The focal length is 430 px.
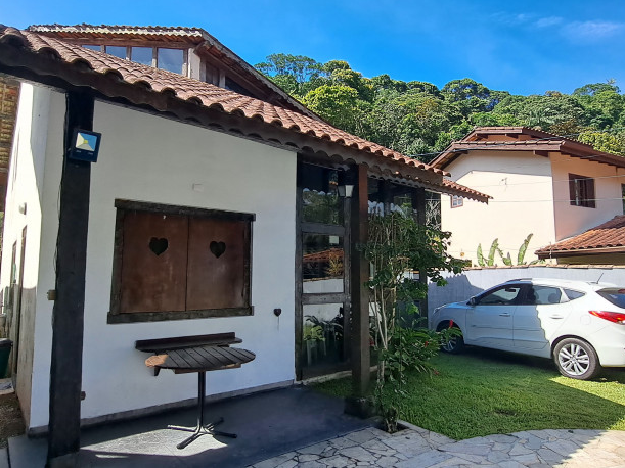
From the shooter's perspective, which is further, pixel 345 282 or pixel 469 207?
pixel 469 207

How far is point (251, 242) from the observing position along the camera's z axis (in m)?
6.03

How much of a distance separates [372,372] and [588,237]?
9981 mm

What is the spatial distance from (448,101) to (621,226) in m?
24.8

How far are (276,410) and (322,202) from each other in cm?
323

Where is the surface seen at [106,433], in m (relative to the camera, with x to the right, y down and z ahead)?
(-2.04, 2.00, 4.46)

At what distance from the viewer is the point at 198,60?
885 centimetres

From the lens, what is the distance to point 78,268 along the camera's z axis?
11.5 feet

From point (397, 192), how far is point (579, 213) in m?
9.40

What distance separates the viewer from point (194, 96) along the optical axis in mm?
3561

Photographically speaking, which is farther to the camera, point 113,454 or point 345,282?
point 345,282

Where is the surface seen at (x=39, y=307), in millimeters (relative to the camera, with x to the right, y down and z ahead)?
(-2693, 724, 4451)

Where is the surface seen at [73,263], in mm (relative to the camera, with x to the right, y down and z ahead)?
(-1843, 225, 3465)

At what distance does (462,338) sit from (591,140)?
88.6 feet

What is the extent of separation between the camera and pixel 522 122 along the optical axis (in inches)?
1292

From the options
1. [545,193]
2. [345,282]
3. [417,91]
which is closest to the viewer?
[345,282]

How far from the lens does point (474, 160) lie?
52.7 feet

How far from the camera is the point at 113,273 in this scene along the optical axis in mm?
4933

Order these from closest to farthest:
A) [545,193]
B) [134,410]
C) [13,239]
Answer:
[134,410]
[13,239]
[545,193]

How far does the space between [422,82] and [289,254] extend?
45.2 meters

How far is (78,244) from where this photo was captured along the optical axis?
3.51 meters

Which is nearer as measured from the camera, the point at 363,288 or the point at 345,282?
the point at 363,288

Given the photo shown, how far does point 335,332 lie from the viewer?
694cm
